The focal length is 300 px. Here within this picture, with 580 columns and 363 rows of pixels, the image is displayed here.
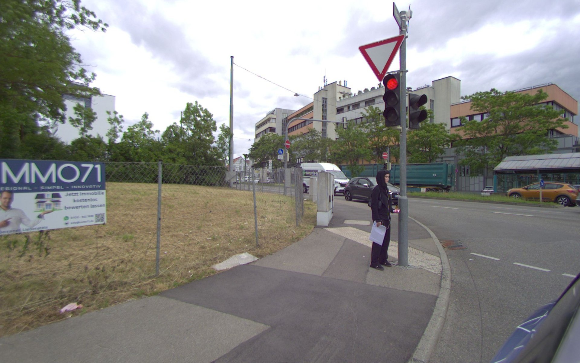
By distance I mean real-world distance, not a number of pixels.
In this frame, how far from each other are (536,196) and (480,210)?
7860mm

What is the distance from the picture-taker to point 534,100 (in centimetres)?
3821

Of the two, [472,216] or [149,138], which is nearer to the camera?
[472,216]

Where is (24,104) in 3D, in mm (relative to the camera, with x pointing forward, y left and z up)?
(21158, 18483, 4998)

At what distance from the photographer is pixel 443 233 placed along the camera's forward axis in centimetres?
786

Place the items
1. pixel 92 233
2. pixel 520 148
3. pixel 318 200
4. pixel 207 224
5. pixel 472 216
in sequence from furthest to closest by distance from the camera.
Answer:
pixel 520 148 > pixel 472 216 > pixel 318 200 > pixel 207 224 > pixel 92 233

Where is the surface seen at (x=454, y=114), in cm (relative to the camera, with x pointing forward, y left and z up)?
(5260, -2947, 1075)

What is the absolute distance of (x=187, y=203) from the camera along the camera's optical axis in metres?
9.41

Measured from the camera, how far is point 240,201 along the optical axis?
11.3 meters

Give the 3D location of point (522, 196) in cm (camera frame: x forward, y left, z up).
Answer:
(1837, -1445, -108)

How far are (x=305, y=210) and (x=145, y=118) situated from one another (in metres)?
18.4

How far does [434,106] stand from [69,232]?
199 ft

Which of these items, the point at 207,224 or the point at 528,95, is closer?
the point at 207,224

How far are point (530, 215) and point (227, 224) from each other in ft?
36.6

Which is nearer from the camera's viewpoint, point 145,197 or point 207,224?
point 207,224

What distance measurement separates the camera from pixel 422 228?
7921mm

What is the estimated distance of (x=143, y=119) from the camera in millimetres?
23185

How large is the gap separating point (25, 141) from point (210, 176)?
12047mm

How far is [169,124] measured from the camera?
24.4 m

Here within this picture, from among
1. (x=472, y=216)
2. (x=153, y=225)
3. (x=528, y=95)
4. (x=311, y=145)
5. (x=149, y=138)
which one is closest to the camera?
(x=153, y=225)

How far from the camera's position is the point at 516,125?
39.3 metres

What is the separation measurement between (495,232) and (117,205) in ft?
32.5

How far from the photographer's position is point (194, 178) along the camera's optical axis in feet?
77.1
